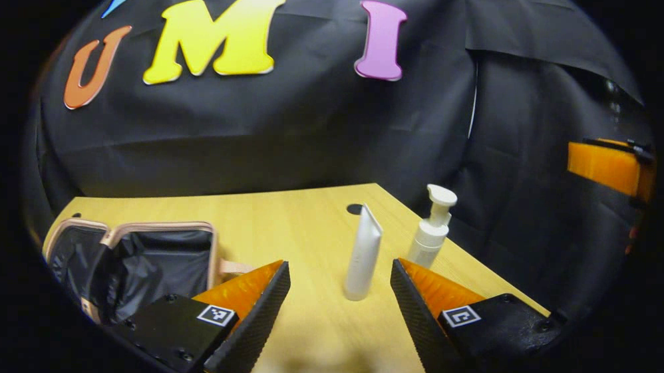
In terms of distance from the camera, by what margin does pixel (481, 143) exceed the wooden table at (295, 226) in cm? 17.2
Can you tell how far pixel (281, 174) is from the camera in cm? 54.5
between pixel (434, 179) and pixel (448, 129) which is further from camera pixel (434, 179)
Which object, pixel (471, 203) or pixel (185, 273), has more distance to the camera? pixel (471, 203)
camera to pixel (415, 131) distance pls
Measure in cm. 59.6
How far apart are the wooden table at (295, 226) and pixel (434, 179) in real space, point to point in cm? 56.1
